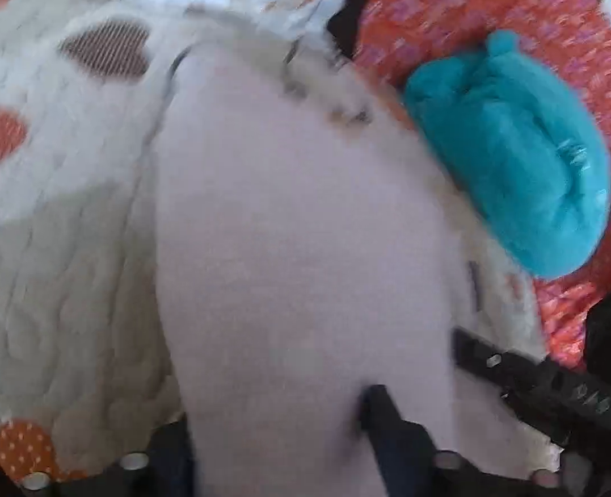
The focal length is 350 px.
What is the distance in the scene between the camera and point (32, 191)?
4.82 inches

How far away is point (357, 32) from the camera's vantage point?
1.312ft

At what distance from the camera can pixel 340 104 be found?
1.002 ft

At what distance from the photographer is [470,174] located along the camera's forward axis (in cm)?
36.8

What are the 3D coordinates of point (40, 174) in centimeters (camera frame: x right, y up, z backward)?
(-12.4, 4.1, -12.8)

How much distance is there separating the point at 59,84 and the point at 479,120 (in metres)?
0.39

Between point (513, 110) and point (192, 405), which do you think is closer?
point (192, 405)

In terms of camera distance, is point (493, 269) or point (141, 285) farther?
point (493, 269)

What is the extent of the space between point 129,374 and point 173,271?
4.4 cm

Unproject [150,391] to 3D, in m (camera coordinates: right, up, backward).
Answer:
(-0.060, -0.053, -0.116)

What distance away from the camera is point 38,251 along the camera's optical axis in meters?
0.11

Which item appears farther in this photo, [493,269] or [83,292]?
[493,269]

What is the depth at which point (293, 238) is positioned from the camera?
0.15 metres

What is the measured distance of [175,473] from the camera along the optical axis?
0.07 m

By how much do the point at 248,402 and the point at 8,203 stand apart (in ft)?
0.45

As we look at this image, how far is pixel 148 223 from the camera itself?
151mm

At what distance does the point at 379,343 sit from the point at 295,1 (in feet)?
1.06
